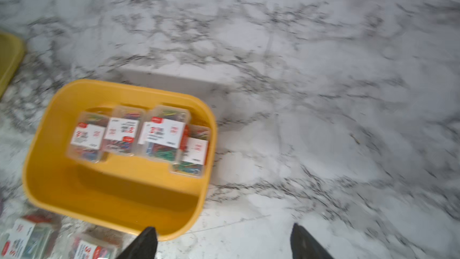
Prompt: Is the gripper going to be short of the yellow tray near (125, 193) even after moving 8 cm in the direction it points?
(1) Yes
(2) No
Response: 1

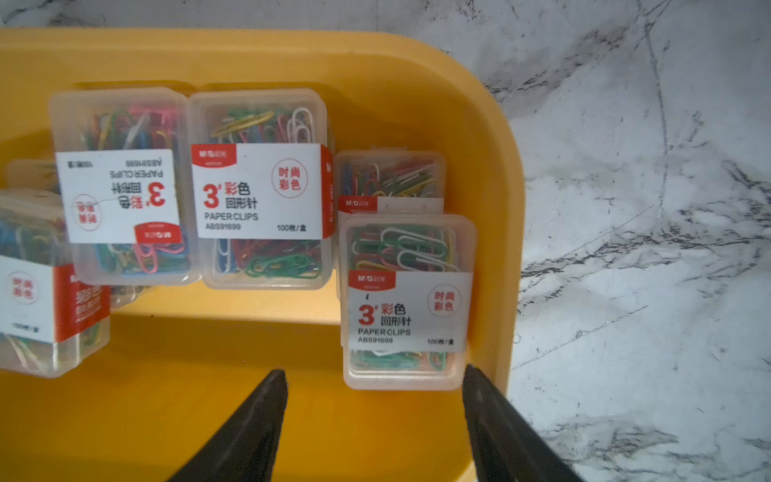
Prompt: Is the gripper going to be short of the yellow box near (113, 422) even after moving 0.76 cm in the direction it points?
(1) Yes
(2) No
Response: 1

